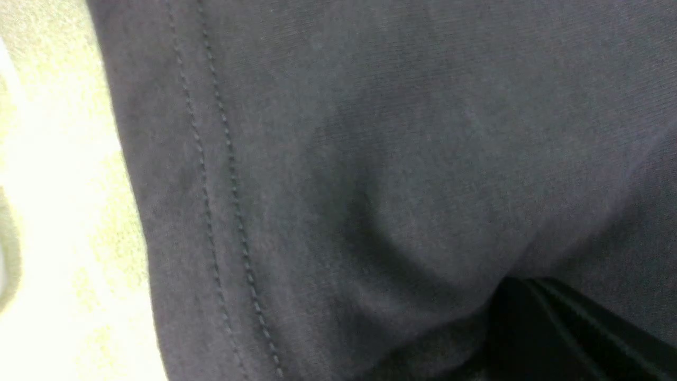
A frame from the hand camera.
In this image, is the surface at 269,71 over 0.047 m away from the camera?
yes
Estimate the distance from the camera to the black fabric at 369,158.
about 0.099 m
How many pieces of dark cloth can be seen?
one
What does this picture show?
A close-up of a dark grey, wrinkled piece of fabric with a stitched hem, lying on a pale, brightly lit surface.
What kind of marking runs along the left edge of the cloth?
two lines of stitching
Along the viewing direction, how far away is the surface at 36,304?
about 0.111 m
